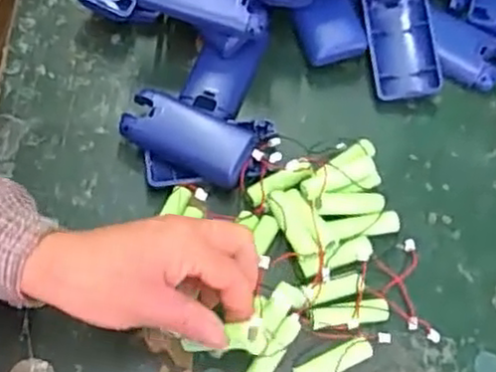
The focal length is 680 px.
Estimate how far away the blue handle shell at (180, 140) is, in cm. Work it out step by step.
Endpoints: (123, 114), (246, 169)
True size: about 9.5 cm
Size in the image = sqrt((246 - 123)^2 + (169 - 114)^2) = 135 px
Distance = focal length * true size / size in the image = 680 * 9.5 / 135 = 47.9 cm
